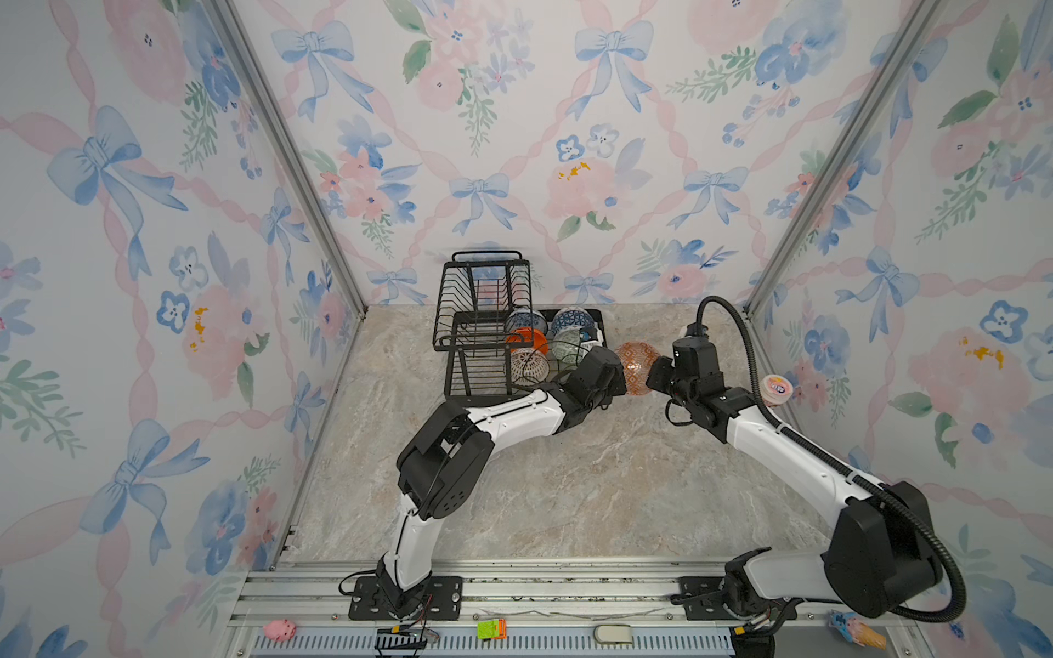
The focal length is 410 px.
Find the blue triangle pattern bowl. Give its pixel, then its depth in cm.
(571, 316), 112.6 cm
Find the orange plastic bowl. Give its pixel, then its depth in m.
(522, 338), 0.808 m
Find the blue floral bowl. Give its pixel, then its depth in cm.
(523, 317), 112.0 cm
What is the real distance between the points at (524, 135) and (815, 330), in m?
0.825
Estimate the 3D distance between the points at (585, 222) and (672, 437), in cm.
57.2
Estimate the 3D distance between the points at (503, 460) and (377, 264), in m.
0.650
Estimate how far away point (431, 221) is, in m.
1.041
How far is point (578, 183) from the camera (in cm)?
96.5
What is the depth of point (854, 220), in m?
0.881
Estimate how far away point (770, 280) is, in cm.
113.7
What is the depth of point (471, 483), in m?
0.528
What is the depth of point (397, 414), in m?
1.002
